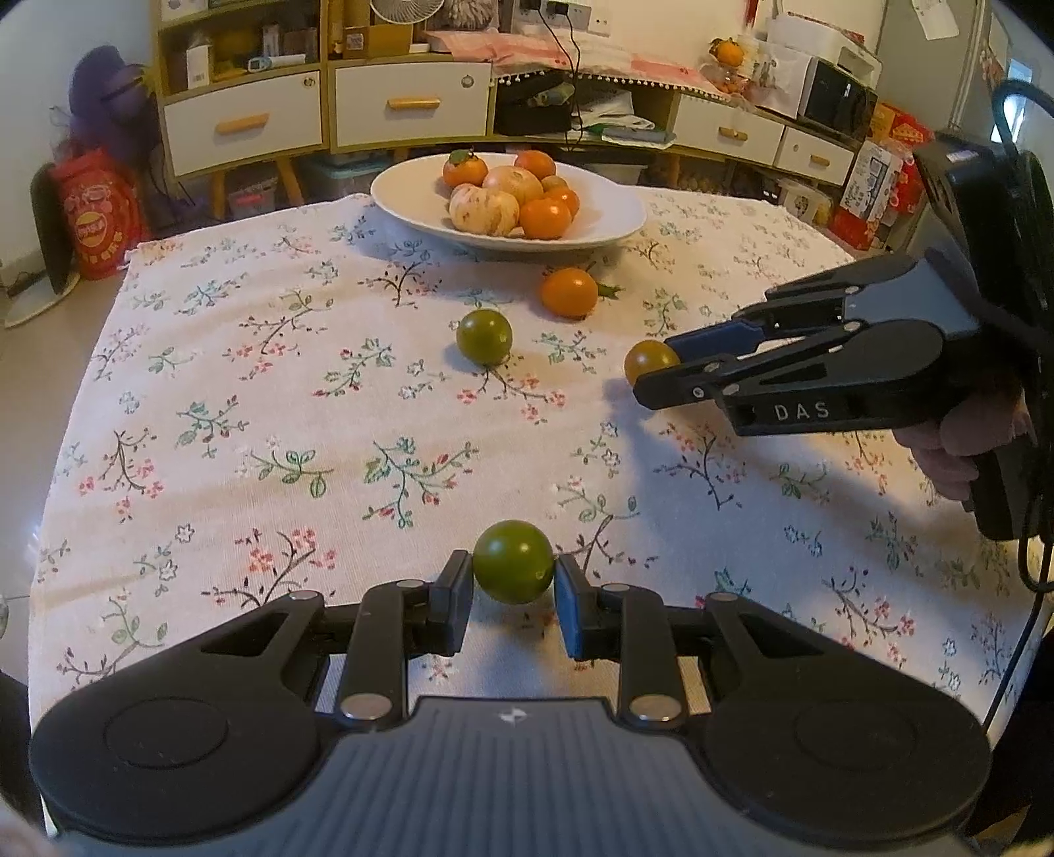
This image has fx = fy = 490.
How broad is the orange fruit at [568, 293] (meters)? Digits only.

0.036

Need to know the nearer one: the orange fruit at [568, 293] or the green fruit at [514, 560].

green fruit

